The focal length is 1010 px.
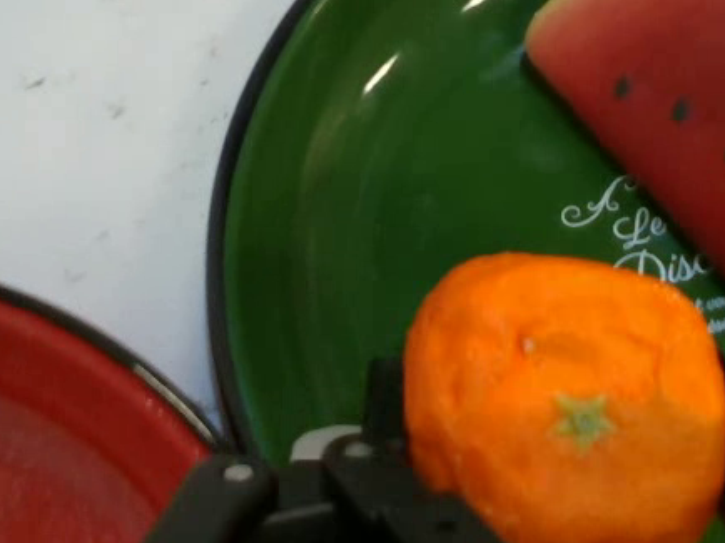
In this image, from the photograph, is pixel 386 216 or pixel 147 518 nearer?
pixel 147 518

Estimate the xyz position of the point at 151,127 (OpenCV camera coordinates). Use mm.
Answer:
(-57, -39, 274)

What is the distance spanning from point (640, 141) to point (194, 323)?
0.122 metres

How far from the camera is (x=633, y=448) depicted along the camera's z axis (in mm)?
144

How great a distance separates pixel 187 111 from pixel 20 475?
103 millimetres

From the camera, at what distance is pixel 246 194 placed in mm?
245

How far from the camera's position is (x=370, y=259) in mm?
258

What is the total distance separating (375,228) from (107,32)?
9.5cm

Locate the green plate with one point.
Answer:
(359, 229)

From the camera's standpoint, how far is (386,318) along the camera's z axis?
0.255 m

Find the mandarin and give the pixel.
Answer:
(568, 403)

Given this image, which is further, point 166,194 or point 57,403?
point 166,194

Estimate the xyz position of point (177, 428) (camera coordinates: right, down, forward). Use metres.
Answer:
(-0.040, 0.034, 0.222)

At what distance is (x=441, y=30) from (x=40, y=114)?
0.112m

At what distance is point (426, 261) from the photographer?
259mm

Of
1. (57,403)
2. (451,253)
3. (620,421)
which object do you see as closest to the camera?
(620,421)

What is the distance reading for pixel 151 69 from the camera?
277 millimetres

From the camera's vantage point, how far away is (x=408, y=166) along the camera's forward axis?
0.263m

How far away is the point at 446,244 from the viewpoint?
10.21 inches
